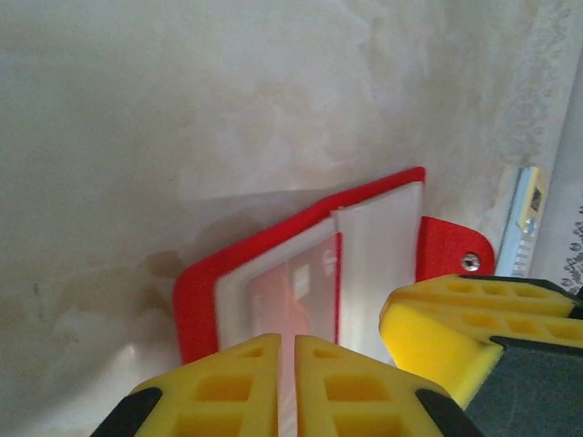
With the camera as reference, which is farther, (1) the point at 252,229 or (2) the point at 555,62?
(2) the point at 555,62

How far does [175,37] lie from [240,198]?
46 millimetres

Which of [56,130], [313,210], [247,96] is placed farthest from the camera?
[313,210]

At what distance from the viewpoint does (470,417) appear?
0.104m

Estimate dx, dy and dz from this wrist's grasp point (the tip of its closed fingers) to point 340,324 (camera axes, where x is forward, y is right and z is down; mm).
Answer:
(55, 22, 9)

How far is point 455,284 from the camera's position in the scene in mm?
142

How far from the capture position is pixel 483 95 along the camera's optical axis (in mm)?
246

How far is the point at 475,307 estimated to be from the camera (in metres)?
0.126

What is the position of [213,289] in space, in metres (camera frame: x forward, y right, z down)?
(0.090, -0.018, 0.017)

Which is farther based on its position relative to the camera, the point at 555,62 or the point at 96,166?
the point at 555,62

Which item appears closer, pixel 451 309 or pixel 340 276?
pixel 451 309

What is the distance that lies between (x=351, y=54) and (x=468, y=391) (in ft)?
0.392

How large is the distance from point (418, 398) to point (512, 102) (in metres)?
0.319

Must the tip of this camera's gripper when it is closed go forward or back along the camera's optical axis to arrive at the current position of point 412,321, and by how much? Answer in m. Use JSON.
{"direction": "forward", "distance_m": 0.026}

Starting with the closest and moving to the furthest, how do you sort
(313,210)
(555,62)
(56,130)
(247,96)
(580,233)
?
(56,130) < (247,96) < (313,210) < (555,62) < (580,233)

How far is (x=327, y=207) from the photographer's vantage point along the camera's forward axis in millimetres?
135

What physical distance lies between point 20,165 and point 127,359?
5.3 cm

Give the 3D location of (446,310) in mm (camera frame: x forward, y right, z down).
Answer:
(120, 54, 30)

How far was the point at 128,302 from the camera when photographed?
0.090 m

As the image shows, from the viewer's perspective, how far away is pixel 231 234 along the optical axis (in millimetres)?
109

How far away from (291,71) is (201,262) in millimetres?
66

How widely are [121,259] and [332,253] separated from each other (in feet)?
0.247

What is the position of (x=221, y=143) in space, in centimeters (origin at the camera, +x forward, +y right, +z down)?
(10.0, -1.8, -2.2)

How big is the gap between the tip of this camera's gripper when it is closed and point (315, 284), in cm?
3.9

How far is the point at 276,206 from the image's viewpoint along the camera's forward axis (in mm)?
121

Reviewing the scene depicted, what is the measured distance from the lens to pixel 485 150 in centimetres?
27.3

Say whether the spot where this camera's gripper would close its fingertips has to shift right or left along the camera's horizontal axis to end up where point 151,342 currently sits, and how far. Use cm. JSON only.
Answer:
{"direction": "left", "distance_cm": 3.7}
